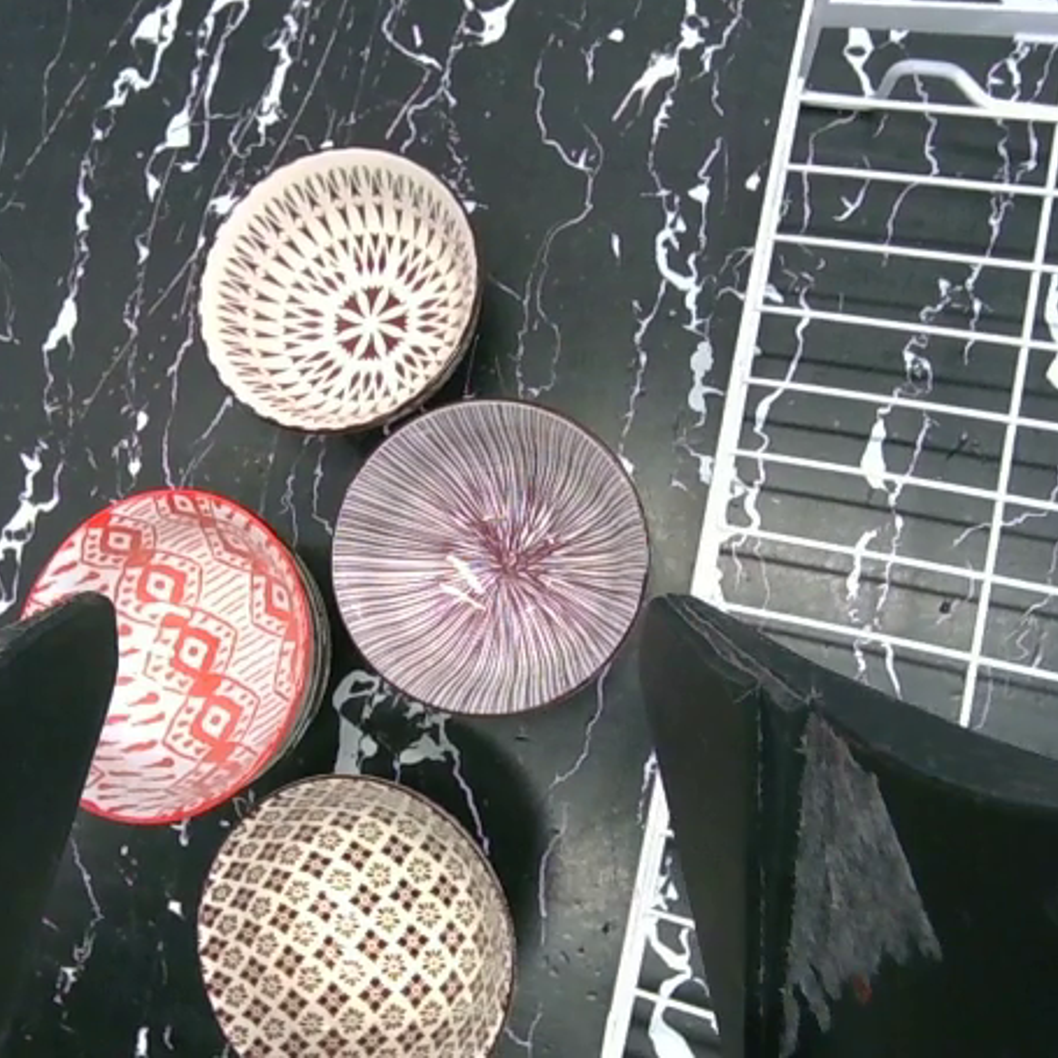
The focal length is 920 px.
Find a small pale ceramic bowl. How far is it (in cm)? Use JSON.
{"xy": [356, 928], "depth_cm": 29.6}
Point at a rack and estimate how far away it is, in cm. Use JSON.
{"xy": [940, 510], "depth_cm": 33.5}
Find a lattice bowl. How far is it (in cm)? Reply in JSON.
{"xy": [340, 277], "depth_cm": 39.1}
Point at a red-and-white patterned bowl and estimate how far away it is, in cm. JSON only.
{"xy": [222, 673], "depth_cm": 36.6}
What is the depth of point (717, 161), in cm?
37.3
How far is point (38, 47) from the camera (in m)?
0.470
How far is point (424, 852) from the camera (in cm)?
29.7
